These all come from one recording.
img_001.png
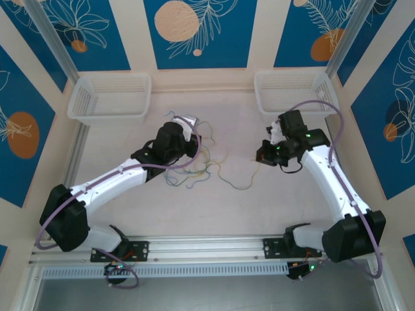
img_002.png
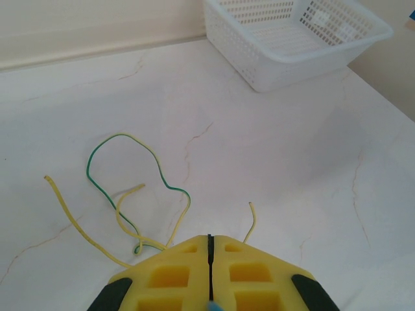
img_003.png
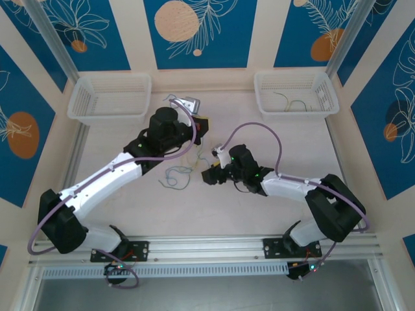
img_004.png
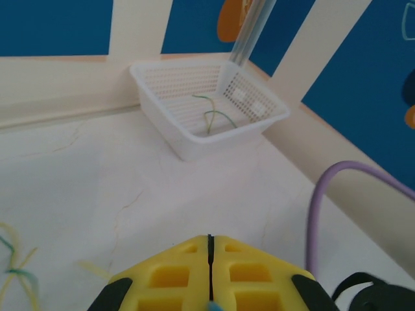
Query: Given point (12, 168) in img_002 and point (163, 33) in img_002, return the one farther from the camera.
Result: Point (163, 33) in img_002.
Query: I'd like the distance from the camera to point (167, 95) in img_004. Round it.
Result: 66 centimetres.
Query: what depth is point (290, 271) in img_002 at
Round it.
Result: 7 centimetres.
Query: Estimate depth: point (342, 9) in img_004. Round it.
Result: 56 centimetres.
